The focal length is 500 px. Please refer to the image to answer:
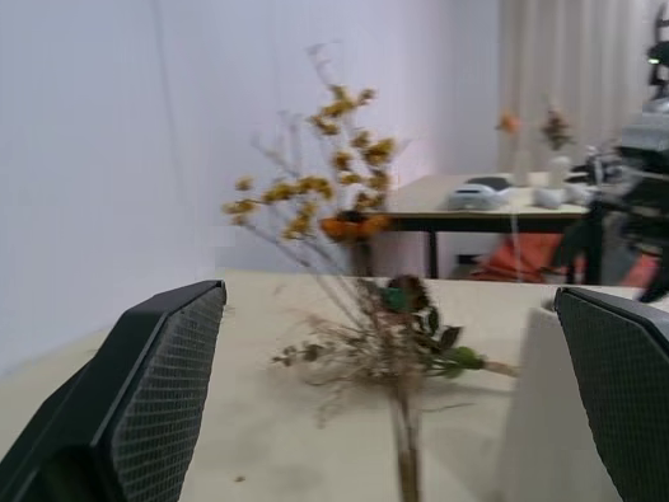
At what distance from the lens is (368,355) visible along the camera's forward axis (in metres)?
0.512

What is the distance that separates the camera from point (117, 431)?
60 mm

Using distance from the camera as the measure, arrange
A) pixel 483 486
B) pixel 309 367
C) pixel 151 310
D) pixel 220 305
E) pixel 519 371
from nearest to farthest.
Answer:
pixel 151 310 < pixel 220 305 < pixel 519 371 < pixel 483 486 < pixel 309 367

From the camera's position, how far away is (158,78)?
2.769 feet

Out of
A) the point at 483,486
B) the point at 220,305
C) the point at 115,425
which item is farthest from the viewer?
the point at 483,486

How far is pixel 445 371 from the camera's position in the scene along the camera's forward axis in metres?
0.489

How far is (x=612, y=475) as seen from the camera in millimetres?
80

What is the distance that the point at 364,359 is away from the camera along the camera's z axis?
1.706 feet

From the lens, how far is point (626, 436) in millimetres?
75

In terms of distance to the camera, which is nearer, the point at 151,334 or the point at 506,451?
the point at 151,334

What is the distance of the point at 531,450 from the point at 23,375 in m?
0.601

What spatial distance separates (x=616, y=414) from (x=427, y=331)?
1.369ft

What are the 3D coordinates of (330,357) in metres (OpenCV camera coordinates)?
(-0.005, 0.118, 0.552)

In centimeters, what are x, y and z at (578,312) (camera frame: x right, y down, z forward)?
(4.7, 1.2, 9.4)

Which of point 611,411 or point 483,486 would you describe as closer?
point 611,411

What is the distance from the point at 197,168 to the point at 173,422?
2.979 ft

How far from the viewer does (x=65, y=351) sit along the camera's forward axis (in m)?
0.689

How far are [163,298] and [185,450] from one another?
0.026 m

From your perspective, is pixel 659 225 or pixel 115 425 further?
pixel 659 225

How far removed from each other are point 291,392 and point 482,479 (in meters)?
0.228

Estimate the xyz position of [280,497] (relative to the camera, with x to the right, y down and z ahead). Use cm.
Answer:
(-4.1, 18.6, 37.2)

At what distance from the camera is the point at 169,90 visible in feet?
2.844

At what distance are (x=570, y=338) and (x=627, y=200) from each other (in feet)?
1.040
